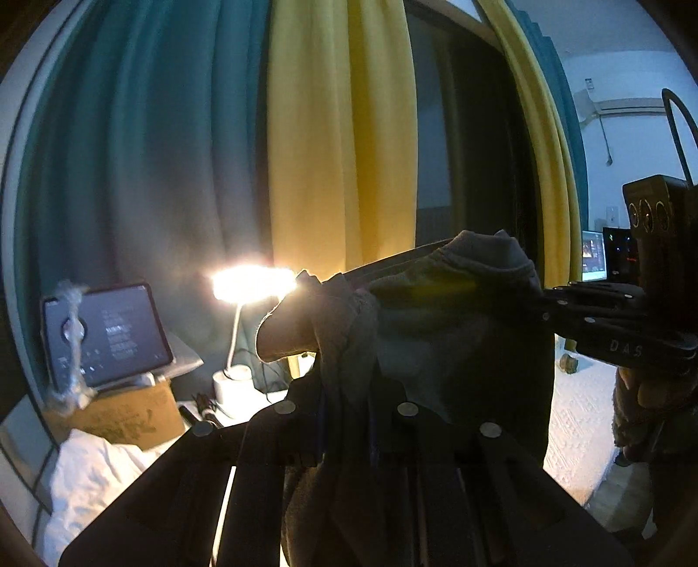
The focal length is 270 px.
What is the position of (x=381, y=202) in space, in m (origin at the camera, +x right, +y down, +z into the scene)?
(0.078, -0.190, 0.575)

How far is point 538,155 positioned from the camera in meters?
0.70

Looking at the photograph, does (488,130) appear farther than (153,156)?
Yes

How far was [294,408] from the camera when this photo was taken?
0.08 m

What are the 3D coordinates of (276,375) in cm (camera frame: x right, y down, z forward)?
(-16.2, 20.2, 58.3)

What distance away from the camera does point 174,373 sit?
0.35m

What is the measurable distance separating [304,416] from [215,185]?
1.499 feet

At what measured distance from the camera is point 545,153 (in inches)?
26.65

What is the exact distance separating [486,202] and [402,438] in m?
1.27

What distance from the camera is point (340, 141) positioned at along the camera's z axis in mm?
473

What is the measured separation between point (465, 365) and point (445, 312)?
3.0cm

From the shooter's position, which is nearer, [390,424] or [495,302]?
[390,424]

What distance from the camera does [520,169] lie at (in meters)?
0.88

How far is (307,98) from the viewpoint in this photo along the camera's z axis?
445 millimetres

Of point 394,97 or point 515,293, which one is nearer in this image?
point 515,293

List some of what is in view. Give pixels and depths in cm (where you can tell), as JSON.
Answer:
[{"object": "tablet", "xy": [109, 336]}, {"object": "small dark grey knitted garment", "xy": [458, 340], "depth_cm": 12.8}, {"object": "lit desk lamp", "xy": [253, 284], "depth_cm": 40.5}, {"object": "cardboard box", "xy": [122, 414]}]

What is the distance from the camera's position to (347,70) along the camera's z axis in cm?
51.0

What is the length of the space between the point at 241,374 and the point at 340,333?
1.619 feet
